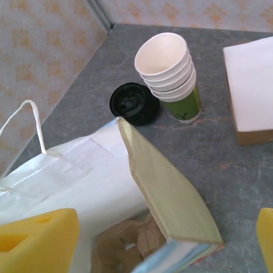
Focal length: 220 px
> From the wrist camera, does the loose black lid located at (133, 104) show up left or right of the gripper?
left
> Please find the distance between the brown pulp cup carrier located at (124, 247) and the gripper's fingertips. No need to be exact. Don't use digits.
thirty-six centimetres
